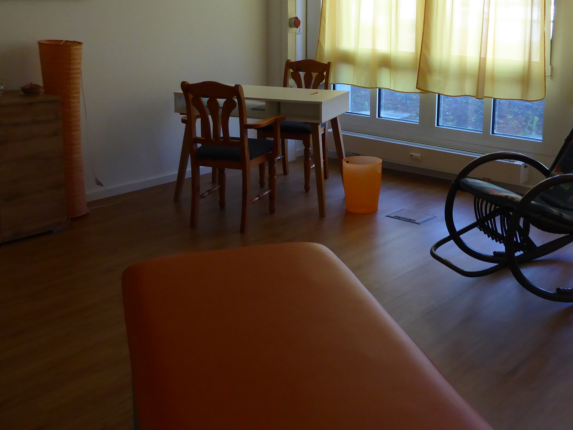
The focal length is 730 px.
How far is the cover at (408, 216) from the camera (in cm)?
493.2
